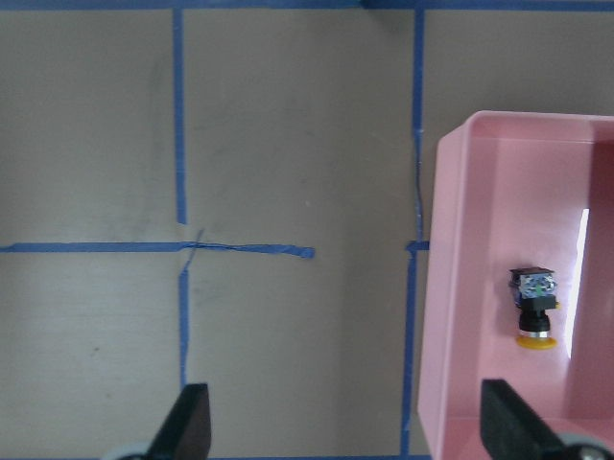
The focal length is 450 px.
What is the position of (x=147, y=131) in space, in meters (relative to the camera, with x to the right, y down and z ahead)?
(-0.159, -0.099, 0.441)

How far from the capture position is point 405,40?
0.433 metres

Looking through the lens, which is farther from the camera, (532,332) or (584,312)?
(584,312)

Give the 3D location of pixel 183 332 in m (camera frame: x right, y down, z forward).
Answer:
(-0.130, 0.105, 0.464)

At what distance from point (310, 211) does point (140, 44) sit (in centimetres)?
23.2

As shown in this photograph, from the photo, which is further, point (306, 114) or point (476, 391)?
point (476, 391)

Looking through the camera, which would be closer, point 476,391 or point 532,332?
point 532,332

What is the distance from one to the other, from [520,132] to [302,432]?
0.375 meters

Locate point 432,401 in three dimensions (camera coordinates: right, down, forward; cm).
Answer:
(11.3, 15.4, 40.5)

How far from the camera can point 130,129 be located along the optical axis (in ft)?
1.446

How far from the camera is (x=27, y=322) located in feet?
1.515

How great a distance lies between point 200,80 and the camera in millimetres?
436

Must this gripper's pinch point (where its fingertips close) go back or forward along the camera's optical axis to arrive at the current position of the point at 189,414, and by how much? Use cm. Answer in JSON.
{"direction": "back", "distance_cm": 3.6}

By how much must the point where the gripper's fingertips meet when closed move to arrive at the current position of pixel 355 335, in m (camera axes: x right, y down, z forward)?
(0.037, 0.052, 0.306)

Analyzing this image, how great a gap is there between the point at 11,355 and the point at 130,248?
17.3 centimetres

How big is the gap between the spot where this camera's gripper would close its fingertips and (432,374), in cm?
28.2

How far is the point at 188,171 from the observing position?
1.463 ft

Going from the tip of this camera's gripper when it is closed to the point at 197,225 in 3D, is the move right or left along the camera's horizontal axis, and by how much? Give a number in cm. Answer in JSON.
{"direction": "left", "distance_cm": 12.5}

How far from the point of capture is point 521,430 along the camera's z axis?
0.117 meters

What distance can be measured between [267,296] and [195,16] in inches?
11.21

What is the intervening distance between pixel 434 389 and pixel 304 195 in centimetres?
22.0

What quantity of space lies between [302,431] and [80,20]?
18.66 inches

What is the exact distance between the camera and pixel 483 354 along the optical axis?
466 mm

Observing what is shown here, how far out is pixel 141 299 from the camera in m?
0.460

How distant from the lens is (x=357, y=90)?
0.438 metres
